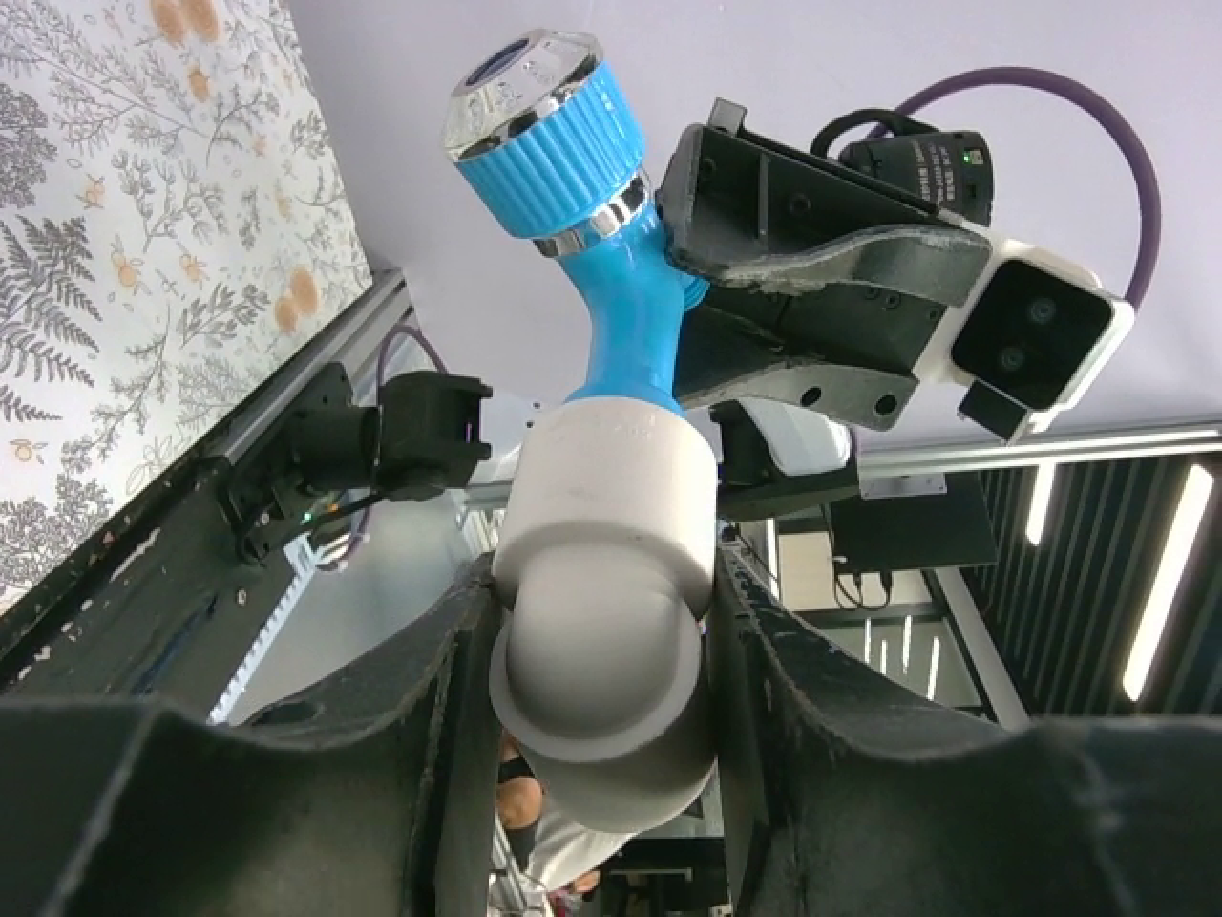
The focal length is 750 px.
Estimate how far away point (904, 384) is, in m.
0.248
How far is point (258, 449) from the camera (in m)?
0.517
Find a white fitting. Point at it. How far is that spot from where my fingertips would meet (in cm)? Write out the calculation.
Where the fingertips would meet: pixel (612, 559), depth ≈ 14.9 cm
White fitting: pixel (604, 553), depth ≈ 11.4 cm
Forward = object depth − fingertip depth = 11.4 − 14.9 = -3.5 cm
Right of the fingertips ≈ -0.1 cm
Down from the fingertips ≈ -0.6 cm
Distance = √(forward² + right² + down²) = √((-3.5)² + (-0.1)² + (-0.6)²) = 3.6 cm
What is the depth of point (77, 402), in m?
0.381
